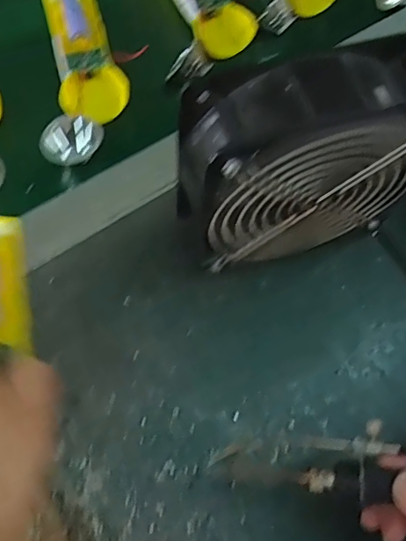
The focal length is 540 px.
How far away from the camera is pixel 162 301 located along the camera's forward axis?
1.237 feet

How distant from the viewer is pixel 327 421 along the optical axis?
0.354 metres

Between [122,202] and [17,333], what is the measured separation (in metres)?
0.127

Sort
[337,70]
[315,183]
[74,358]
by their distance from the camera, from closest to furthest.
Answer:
[337,70]
[315,183]
[74,358]

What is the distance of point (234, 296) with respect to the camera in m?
0.386

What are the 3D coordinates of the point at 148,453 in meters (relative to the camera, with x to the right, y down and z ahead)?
(-0.034, 0.112, 0.341)

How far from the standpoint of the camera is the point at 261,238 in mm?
349

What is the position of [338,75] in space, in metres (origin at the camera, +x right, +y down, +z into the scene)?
(0.069, -0.099, 0.269)

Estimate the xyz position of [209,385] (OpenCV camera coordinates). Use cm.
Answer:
(0.4, 7.5, 36.0)

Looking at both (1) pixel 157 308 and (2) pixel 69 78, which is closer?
(1) pixel 157 308

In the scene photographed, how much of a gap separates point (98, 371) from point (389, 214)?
232 millimetres

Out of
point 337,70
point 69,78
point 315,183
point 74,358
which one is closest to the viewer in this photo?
point 337,70

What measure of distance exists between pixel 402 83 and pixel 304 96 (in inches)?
2.51

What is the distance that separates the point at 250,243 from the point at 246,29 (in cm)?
20.2

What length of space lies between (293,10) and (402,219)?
202mm

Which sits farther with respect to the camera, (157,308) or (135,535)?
(157,308)

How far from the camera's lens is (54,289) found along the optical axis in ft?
1.234

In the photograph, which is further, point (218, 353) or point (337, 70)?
point (218, 353)

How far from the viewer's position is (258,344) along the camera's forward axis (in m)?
0.377

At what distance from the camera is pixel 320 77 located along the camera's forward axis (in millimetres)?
269

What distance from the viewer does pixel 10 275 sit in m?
0.332

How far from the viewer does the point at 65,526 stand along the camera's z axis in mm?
320
